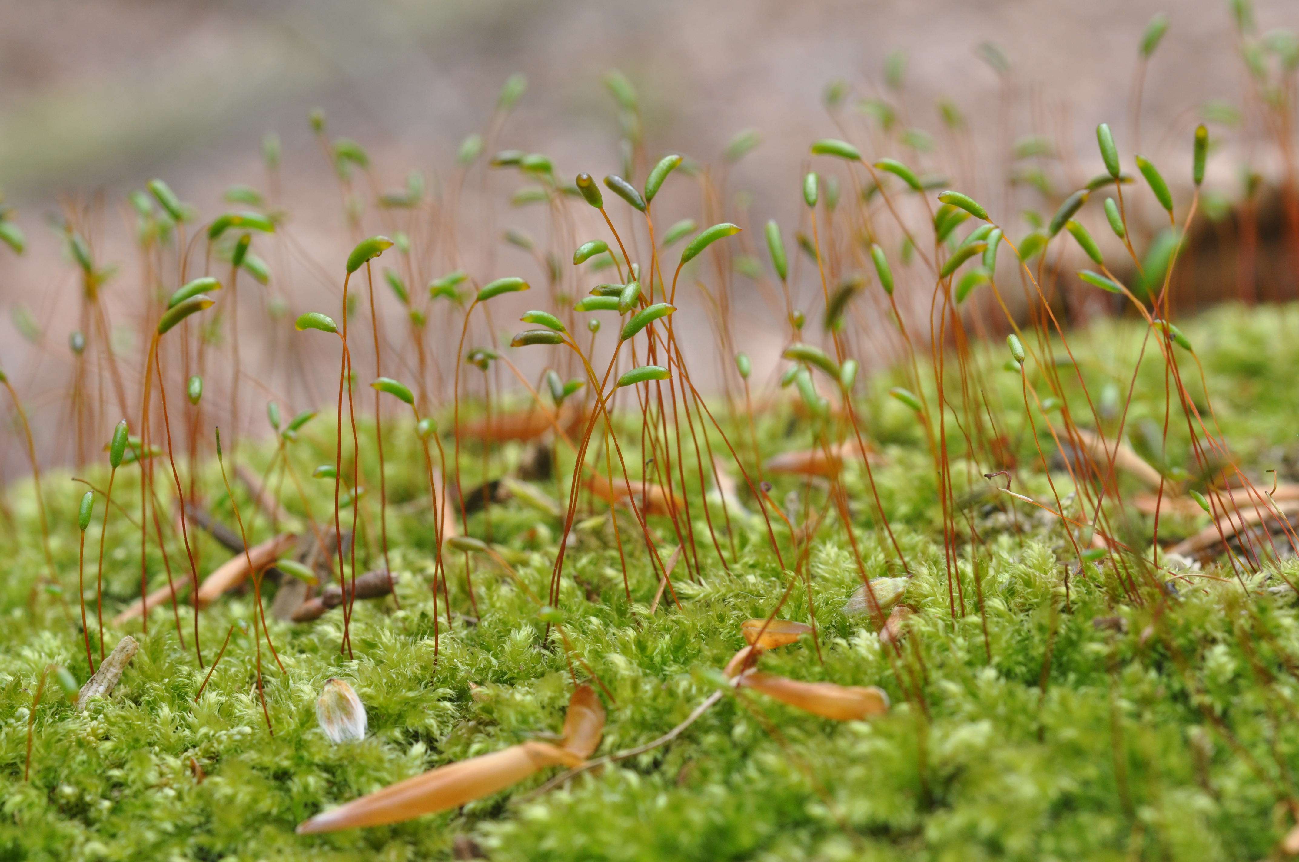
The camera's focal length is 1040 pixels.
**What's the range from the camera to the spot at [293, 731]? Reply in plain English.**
0.070 meters, roughly.

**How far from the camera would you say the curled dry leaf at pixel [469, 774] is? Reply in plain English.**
The depth is 0.065 meters.

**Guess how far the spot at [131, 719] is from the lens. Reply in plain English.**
About 0.073 meters.

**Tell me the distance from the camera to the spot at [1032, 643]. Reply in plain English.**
0.069 meters, roughly.

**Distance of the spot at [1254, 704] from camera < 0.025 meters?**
No

